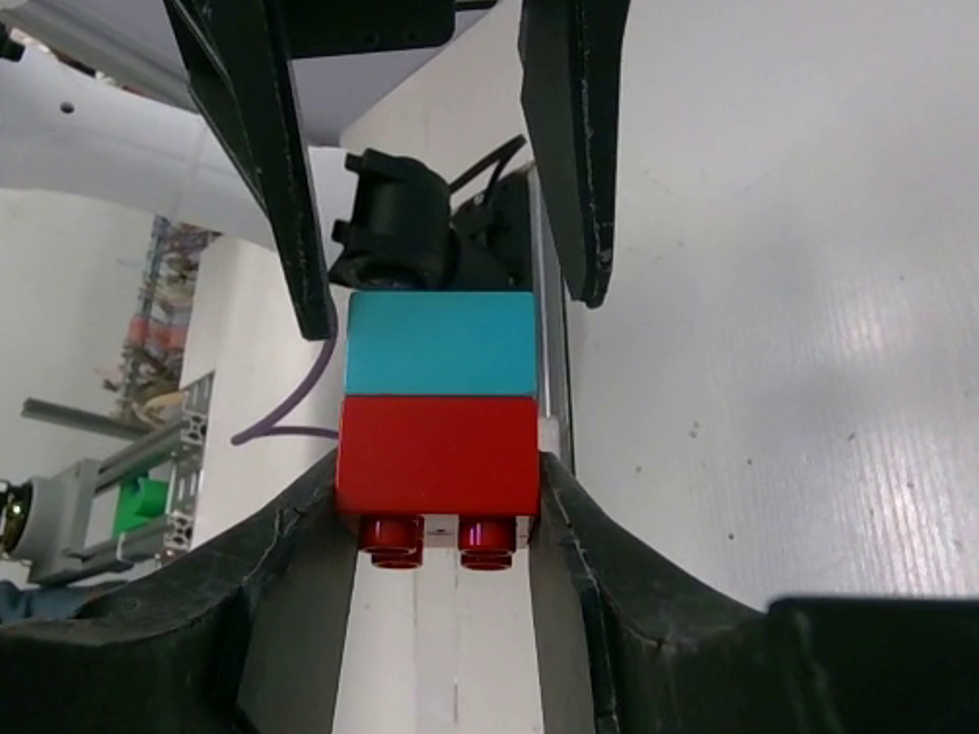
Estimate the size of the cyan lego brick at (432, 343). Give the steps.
Physical size ≈ 3.1 cm
Endpoints: (349, 342), (534, 345)
Apparent size = sqrt((534 - 349)^2 + (345 - 342)^2) = 185 px
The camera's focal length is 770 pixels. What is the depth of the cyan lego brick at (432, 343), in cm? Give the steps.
Depth = focal length * physical size / apparent size = 770 * 3.1 / 185 = 12.9 cm
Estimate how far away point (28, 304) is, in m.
2.184
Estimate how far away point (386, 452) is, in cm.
12.0
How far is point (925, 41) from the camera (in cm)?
38.8
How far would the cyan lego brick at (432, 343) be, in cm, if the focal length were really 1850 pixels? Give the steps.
Depth = focal length * physical size / apparent size = 1850 * 3.1 / 185 = 31.0 cm
